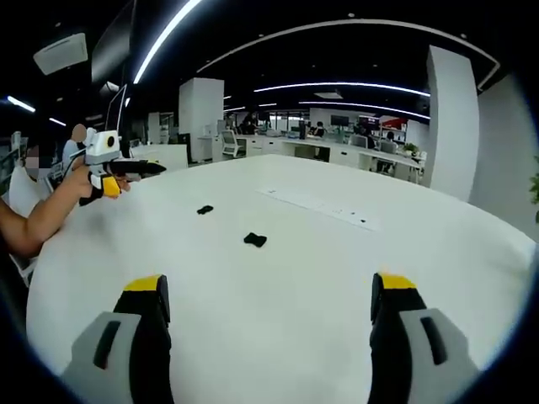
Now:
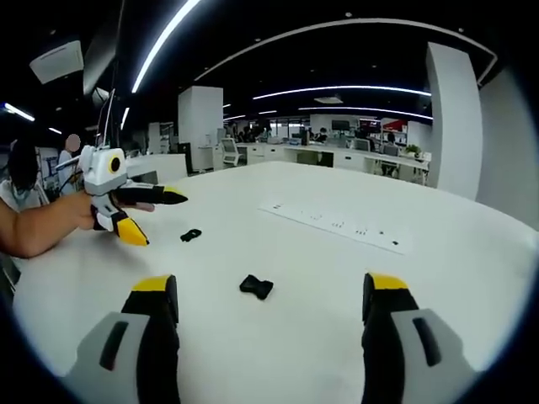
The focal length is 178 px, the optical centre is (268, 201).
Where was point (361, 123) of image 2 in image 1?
[360, 119]
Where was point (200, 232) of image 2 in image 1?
[211, 208]
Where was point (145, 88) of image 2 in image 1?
[147, 79]
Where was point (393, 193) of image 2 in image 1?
[375, 185]
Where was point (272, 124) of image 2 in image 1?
[272, 117]
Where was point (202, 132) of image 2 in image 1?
[202, 123]
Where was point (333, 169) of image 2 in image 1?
[328, 164]
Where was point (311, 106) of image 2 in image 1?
[311, 100]
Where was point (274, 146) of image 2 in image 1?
[273, 139]
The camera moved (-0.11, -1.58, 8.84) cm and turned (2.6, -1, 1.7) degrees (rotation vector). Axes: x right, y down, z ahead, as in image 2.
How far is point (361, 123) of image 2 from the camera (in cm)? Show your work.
In image 1: (360, 119)
Lens distortion: too large to triangulate
Depth by eye ≈ 396.3 cm
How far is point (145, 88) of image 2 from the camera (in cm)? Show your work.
In image 1: (147, 79)
Lens distortion: too large to triangulate
Depth by eye ≈ 325.7 cm
